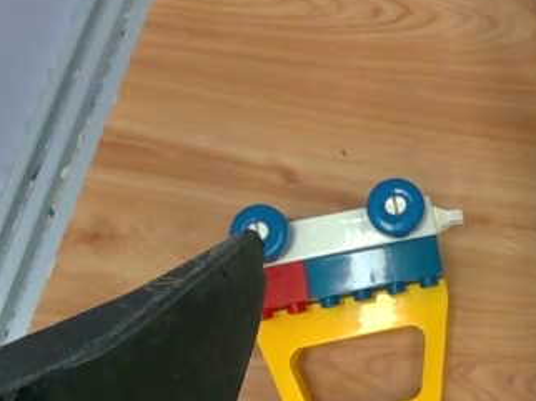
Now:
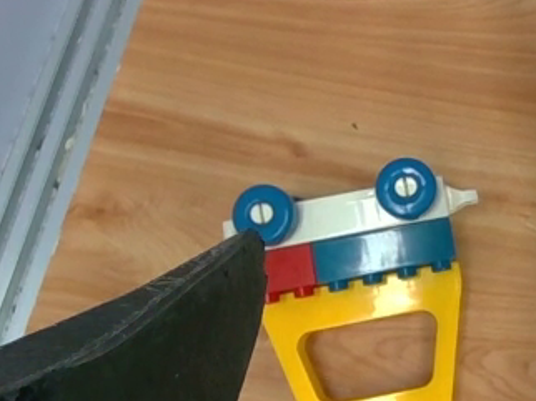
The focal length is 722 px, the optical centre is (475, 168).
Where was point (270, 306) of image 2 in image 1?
[264, 323]
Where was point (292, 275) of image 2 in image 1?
[285, 291]
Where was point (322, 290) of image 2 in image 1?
[314, 306]
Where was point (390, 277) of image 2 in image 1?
[380, 293]
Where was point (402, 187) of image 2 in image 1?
[391, 205]
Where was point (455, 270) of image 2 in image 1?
[442, 286]
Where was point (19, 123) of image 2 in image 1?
[14, 154]
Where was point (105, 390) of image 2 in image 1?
on the gripper
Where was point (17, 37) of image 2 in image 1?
[16, 70]
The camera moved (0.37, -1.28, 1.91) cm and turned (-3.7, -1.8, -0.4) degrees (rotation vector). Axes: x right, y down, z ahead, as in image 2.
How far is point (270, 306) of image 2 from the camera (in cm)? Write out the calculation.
Match in image 1: (264, 323)
Lens distortion: small
With the camera's turn undone = (264, 323) rotated by (3.7, 1.8, 0.4) degrees = (290, 272)
Parallax in y = 272 - 306 = -34 px
Pixels from centre = 272 - 168 = 104 px
Depth = (focal length * move down - pixels from centre * move ahead) / parallax = (722 * (-1.28) - 104 * 1.91) / (-34) = (-924.16 - 198.64) / (-34) = -1122.8 / (-34) = 33.0 cm
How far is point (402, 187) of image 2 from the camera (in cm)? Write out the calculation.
Match in image 1: (391, 205)
Lens distortion: small
With the camera's turn undone = (391, 205) rotated by (3.7, 1.8, 0.4) degrees = (414, 158)
Parallax in y = 158 - 187 = -29 px
Pixels from centre = 158 - 168 = -10 px
Depth = (focal length * move down - pixels from centre * move ahead) / parallax = (722 * (-1.28) - (-10) * 1.91) / (-29) = (-924.16 - (-19.1)) / (-29) = -905.06 / (-29) = 31.2 cm
